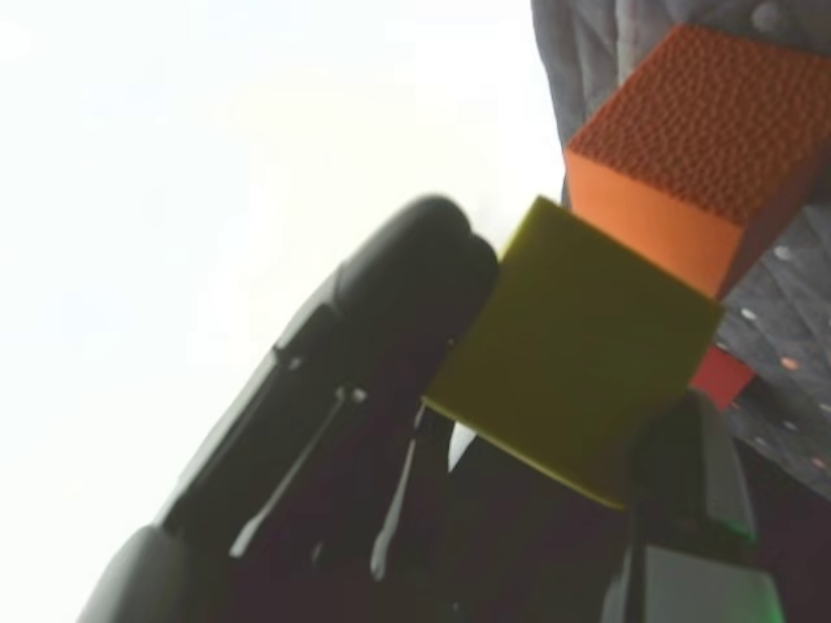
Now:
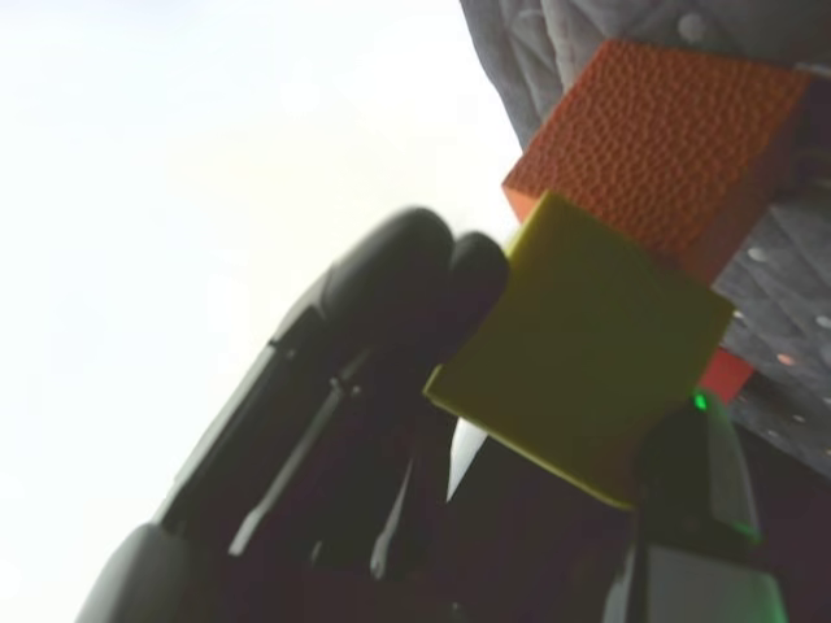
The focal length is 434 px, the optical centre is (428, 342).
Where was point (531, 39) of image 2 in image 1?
[596, 19]
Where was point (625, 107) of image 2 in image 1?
[694, 86]
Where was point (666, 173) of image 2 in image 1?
[733, 150]
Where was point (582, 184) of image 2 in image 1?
[648, 153]
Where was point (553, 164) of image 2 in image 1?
[621, 133]
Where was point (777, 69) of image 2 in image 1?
out of view
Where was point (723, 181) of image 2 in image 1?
[788, 161]
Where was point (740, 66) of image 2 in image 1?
[807, 58]
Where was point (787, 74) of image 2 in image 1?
out of view
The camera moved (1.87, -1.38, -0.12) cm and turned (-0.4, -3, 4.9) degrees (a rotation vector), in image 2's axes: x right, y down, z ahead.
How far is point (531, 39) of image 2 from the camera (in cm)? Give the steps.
Match in image 1: (596, 19)
Lens distortion: too large to triangulate
Depth by eye ≈ 12.6 cm
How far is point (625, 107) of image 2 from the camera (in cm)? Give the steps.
Match in image 1: (694, 86)
Lens distortion: too large to triangulate
Depth by eye ≈ 10.2 cm
